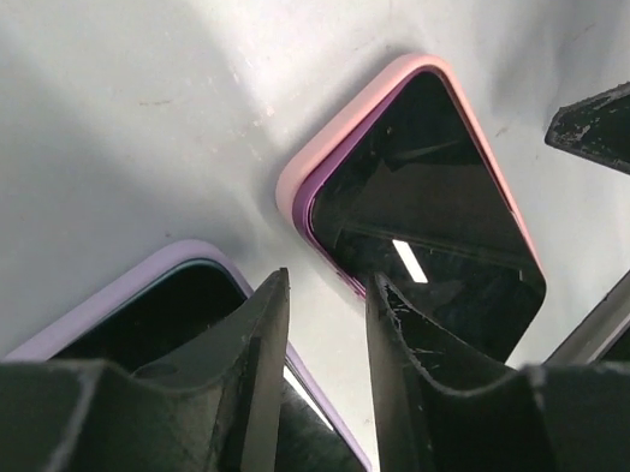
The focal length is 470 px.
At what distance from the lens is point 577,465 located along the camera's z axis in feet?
0.097

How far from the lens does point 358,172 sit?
14.9 cm

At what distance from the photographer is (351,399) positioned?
20.5cm

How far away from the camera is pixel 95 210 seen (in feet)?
0.417

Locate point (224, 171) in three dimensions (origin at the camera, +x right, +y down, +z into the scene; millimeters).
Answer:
(-27, -19, 140)

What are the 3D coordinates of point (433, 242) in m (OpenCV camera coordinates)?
(0.045, 0.002, 0.177)

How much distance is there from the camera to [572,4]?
0.617 ft

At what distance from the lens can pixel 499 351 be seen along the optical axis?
0.228 m

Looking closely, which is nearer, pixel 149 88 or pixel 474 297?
pixel 149 88

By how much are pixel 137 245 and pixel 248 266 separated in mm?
36

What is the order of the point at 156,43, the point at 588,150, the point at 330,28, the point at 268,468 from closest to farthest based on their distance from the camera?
the point at 268,468 < the point at 156,43 < the point at 330,28 < the point at 588,150

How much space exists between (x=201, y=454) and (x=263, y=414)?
0.110ft

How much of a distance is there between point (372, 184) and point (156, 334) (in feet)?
0.264

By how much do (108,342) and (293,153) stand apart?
0.077 meters

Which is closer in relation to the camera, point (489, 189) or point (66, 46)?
point (66, 46)

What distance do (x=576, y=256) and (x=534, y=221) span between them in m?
0.054

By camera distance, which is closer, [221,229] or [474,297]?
[221,229]

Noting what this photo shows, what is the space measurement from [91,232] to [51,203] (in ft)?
0.041

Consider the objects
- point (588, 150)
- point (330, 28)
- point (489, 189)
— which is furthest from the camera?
point (489, 189)

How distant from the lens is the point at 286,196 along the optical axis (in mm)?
148

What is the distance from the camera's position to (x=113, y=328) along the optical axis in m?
0.130

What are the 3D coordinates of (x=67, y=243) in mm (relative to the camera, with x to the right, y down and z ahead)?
(-66, 2, 127)

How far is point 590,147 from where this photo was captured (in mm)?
160
